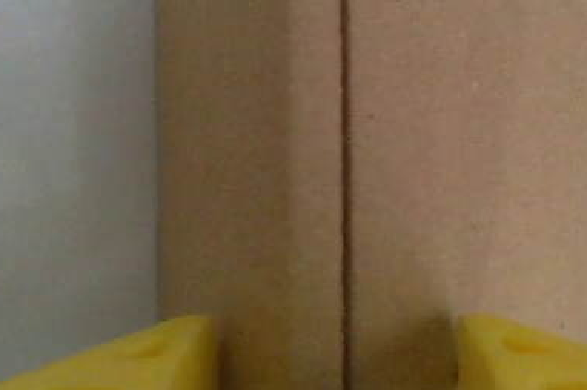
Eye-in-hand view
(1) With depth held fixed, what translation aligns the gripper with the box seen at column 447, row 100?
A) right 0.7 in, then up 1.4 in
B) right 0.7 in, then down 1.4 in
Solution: A) right 0.7 in, then up 1.4 in
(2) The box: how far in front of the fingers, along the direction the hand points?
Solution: 0.6 in
